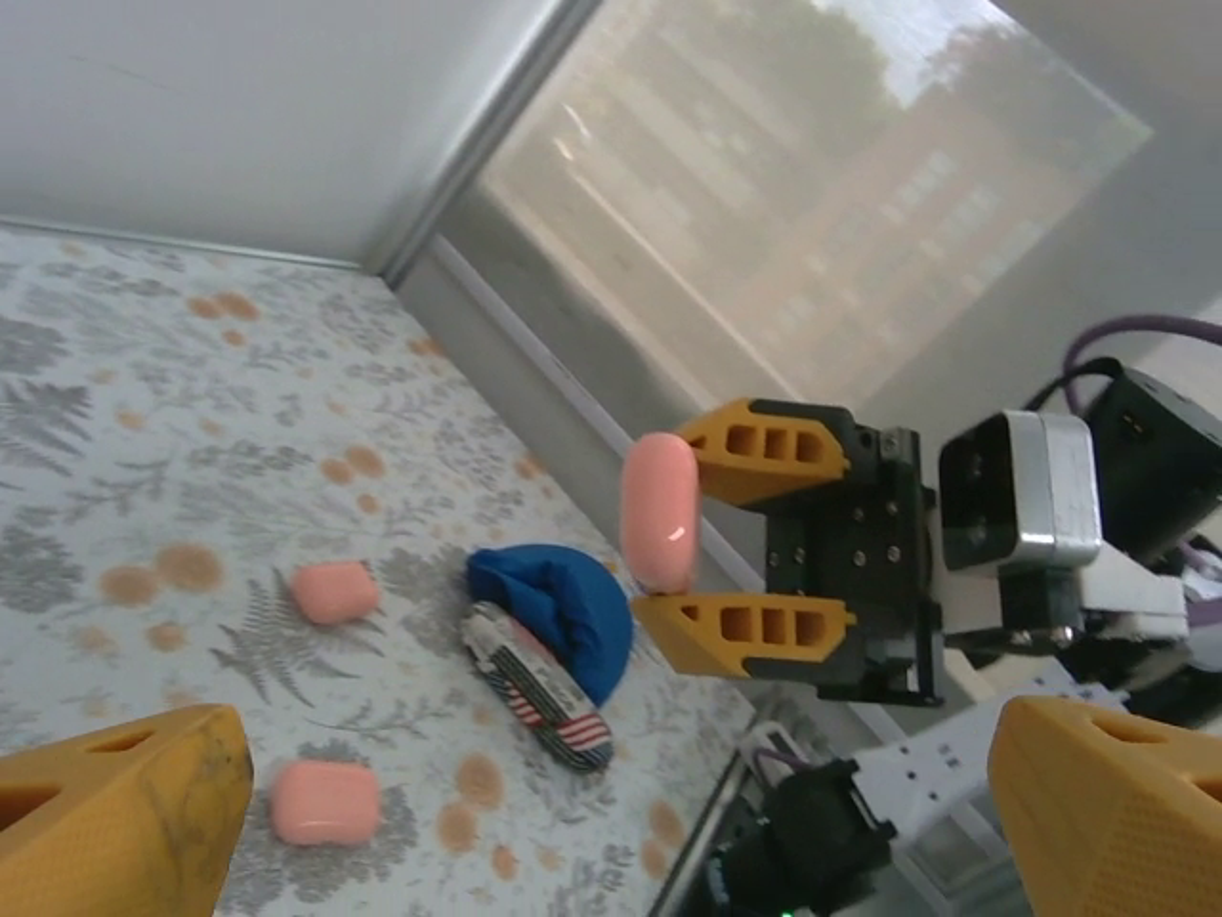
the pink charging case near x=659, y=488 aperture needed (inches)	0.8
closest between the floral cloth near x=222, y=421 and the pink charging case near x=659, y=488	pink charging case
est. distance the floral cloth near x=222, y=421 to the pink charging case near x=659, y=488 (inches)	19.7
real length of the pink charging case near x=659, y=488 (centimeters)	4.5
